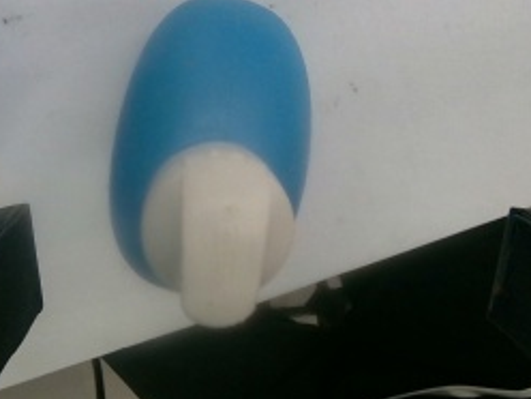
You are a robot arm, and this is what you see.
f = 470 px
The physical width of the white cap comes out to 3.2 cm.
